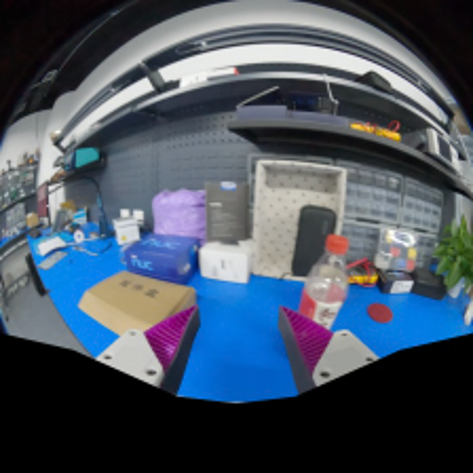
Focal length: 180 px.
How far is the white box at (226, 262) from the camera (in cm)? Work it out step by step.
Actual span ≈ 15.5 cm
Edge pixels: (199, 262), (250, 262)
Span in the image = 250 - 199 = 51 px
Distance from the camera = focal length · actual span / span in the image = 180 · 15.5 / 51 = 54.7 cm
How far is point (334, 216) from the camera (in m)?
0.454
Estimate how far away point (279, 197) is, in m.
0.559
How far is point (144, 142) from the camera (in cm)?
86.1
